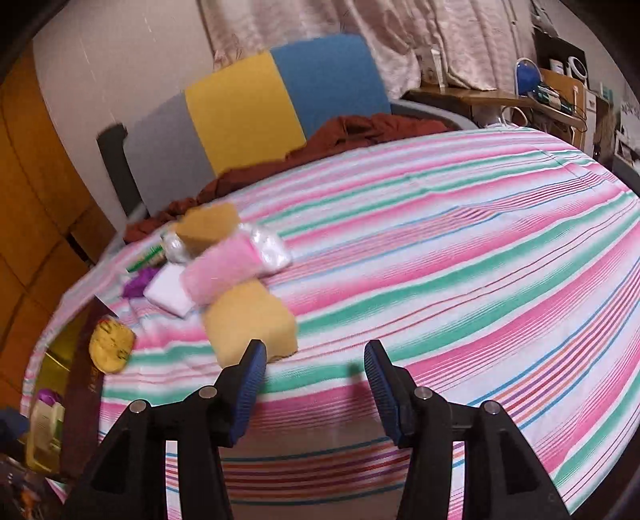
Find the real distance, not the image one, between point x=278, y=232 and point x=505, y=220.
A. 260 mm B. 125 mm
A

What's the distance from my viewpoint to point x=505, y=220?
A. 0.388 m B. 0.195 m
B

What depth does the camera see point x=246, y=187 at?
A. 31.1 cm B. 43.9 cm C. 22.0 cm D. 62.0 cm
B

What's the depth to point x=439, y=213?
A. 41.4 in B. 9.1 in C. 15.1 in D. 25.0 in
B

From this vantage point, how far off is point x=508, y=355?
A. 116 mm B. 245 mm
A

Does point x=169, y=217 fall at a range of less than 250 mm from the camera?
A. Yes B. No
B

